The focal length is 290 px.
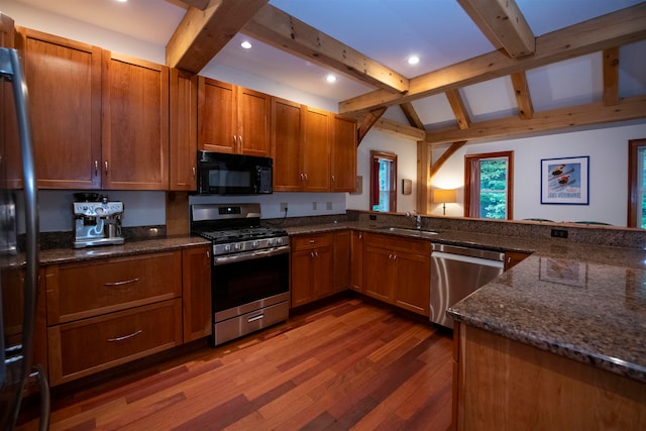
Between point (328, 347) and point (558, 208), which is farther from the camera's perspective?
point (558, 208)

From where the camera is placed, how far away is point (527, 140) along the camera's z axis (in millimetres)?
5270

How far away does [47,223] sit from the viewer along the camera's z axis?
6.91 feet

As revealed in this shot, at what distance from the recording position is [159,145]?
2.30 meters

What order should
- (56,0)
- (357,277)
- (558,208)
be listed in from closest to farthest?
(56,0) → (357,277) → (558,208)

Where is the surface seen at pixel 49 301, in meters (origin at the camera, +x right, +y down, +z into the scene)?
(-1.65, 0.52, 1.73)

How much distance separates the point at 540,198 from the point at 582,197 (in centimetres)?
56

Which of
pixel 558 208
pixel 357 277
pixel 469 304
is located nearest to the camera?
pixel 469 304

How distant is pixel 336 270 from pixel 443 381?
5.17 ft

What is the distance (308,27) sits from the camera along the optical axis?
7.38 feet

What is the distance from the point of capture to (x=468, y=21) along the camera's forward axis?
2.23 meters

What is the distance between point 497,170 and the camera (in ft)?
18.6

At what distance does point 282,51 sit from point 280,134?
771mm

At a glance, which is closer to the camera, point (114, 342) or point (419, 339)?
point (114, 342)

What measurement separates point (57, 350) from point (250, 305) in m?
1.28

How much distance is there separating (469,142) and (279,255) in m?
5.05

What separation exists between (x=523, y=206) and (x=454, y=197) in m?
1.19

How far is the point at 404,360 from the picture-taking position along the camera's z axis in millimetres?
2266

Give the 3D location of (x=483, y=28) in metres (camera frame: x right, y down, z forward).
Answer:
(1.20, -1.39, 2.14)

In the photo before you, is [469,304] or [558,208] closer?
[469,304]

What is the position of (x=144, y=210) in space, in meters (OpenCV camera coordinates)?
(-1.56, -0.04, 2.52)

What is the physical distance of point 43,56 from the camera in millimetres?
1842

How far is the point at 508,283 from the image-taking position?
4.17 ft
